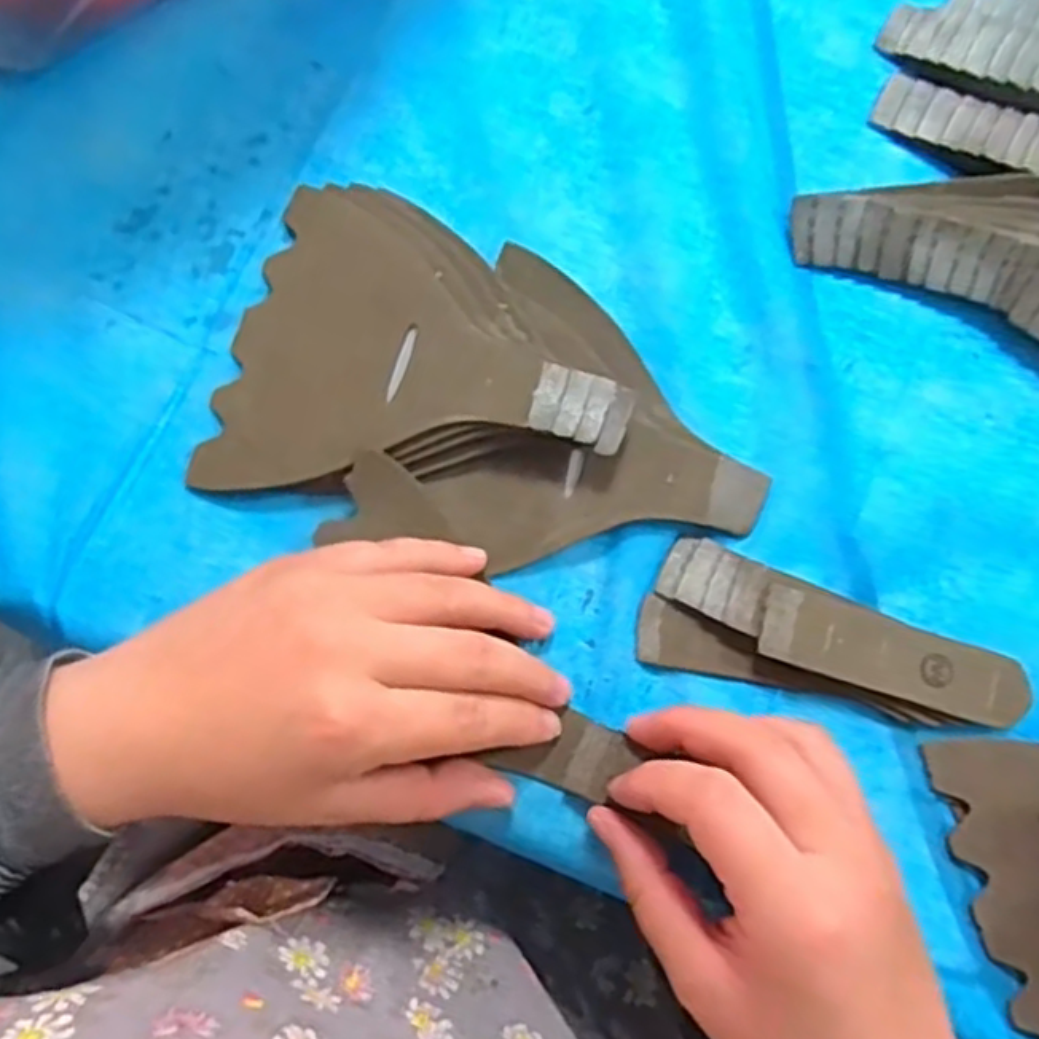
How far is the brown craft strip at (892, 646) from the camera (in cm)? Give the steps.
Opposite edges: (763, 613), (1031, 704)
Actual size ≈ 9.8 cm
Apparent size = √((1031 - 763)² + (704 - 613)²) = 283 px
Focal length ≈ 940 px
Depth = focal length · actual size / apparent size = 940 · 9.8 / 283 = 32.6 cm
